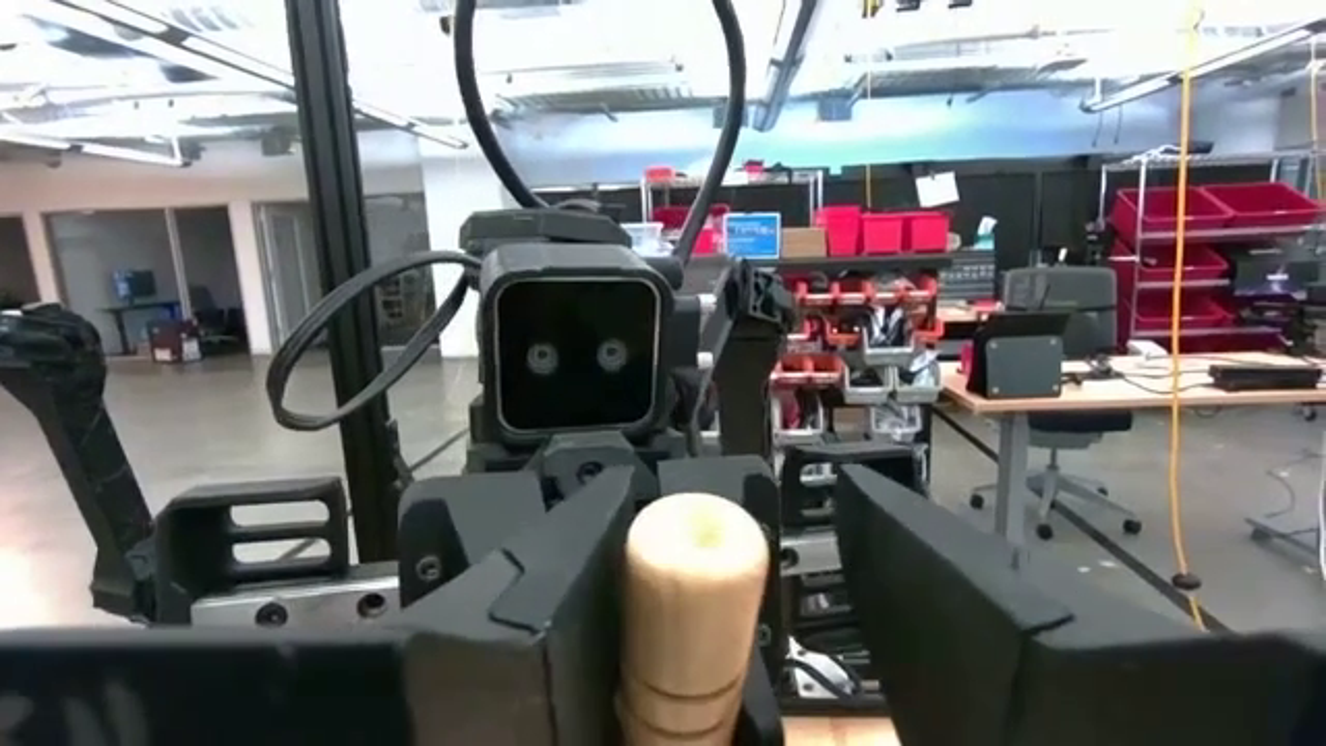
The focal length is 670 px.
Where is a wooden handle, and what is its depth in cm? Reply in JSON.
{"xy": [697, 550], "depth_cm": 7.9}
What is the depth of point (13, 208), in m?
5.29
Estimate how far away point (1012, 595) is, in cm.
6.4
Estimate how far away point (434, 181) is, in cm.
542.0
